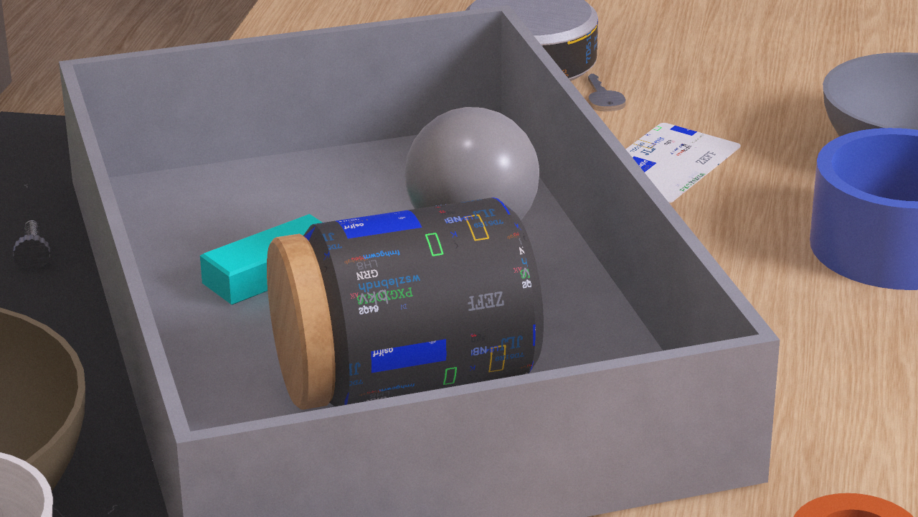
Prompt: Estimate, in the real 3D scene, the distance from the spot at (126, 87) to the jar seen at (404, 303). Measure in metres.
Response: My estimate is 0.301 m.

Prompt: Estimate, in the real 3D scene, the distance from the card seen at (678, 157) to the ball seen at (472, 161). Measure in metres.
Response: My estimate is 0.237 m.

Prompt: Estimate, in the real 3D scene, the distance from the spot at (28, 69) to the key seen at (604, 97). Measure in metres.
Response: My estimate is 2.241 m.

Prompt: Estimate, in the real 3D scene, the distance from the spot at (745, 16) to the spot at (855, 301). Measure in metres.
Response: My estimate is 0.367 m.

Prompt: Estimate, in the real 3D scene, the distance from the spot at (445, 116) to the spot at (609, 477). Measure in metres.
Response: My estimate is 0.216 m.

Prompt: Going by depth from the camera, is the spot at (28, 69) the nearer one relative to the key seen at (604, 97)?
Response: No

